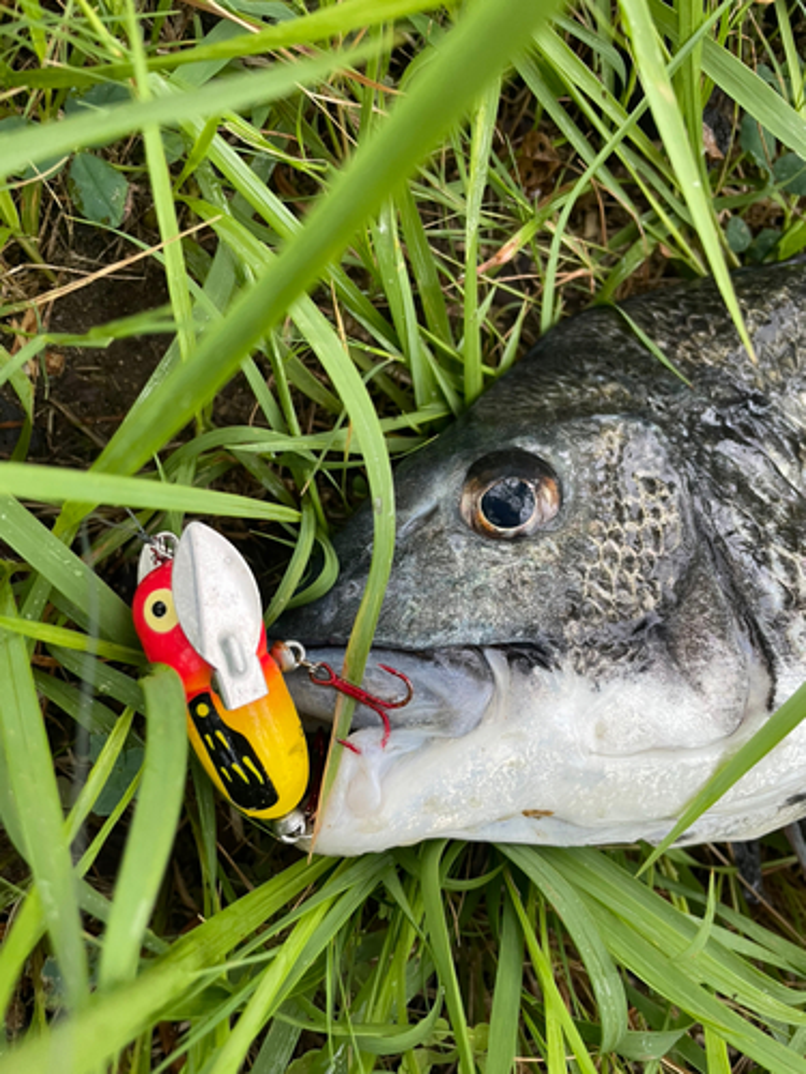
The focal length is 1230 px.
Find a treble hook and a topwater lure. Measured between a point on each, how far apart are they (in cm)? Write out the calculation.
Treble hook: pixel (342, 686), depth ≈ 21.9 cm
Topwater lure: pixel (235, 675), depth ≈ 20.8 cm
Gap in the image plane ≈ 1.8 cm
Depth gap = 21.9 − 20.8 = 1.1 cm
Distance = √(gap in the image plane² + depth gap²) = √(1.8² + 1.1²) = 2.1 cm
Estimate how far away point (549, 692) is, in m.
0.221
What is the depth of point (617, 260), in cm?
31.5
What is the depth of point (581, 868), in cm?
26.5
